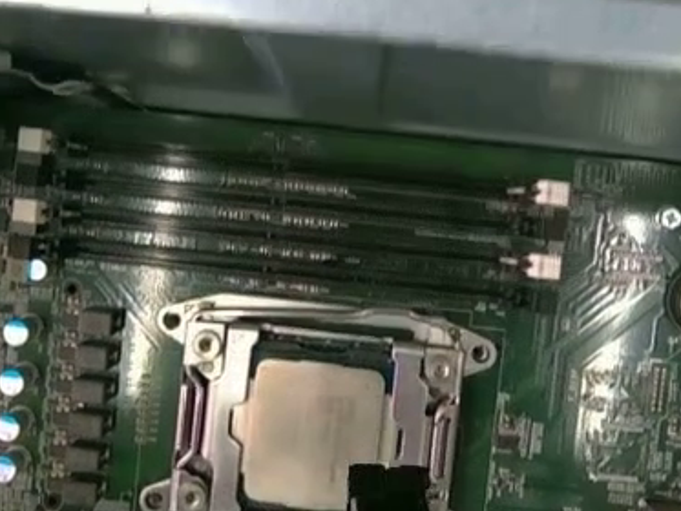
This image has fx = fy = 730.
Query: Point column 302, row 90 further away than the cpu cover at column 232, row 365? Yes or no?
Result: No.
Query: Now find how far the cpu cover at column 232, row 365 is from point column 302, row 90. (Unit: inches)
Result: They're about 3.4 inches apart.
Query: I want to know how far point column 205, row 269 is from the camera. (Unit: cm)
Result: About 21.9 centimeters from the camera.
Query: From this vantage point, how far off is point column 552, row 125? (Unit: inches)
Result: That's 7.1 inches.
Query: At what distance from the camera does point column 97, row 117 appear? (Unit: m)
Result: It's about 0.217 meters away.
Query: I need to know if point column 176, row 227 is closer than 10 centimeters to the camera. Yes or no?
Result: No.
